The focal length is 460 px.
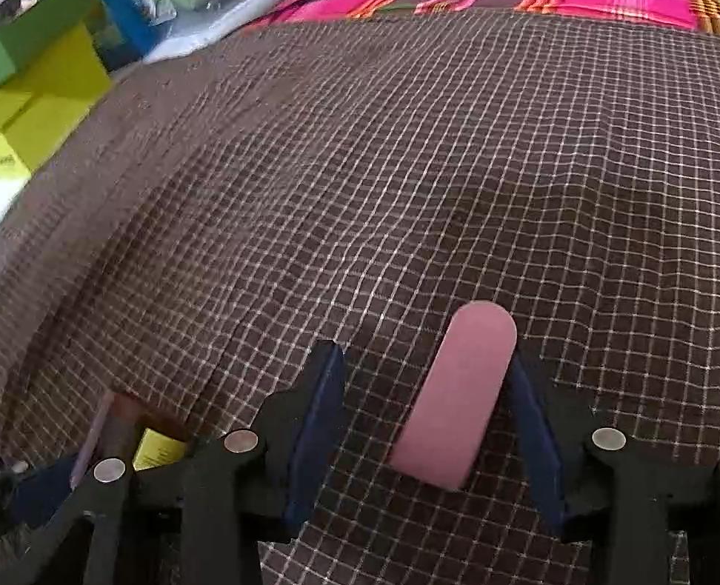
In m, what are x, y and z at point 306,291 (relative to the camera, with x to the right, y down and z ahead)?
(-0.018, 0.000, 0.149)

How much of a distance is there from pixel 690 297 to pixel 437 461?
8.3 cm

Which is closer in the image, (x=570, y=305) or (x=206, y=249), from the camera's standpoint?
(x=570, y=305)

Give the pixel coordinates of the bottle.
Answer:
(155, 441)

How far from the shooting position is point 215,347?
0.483ft

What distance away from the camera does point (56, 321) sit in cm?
18.5

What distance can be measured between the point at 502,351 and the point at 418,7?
25.3 centimetres

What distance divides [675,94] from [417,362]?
0.160 meters

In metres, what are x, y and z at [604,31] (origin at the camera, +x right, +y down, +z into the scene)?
(0.128, -0.138, 0.188)

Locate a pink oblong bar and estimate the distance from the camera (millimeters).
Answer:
(458, 392), 101 millimeters

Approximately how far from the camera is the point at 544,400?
0.279 feet

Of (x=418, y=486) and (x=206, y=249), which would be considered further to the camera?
(x=206, y=249)

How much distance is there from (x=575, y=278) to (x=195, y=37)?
1.383ft

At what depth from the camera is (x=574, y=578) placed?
0.080 meters

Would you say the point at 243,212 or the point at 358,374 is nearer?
the point at 358,374

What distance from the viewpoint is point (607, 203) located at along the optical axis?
131 millimetres

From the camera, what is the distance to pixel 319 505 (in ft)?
0.359

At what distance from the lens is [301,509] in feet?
0.246

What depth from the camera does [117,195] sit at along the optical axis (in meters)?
0.228
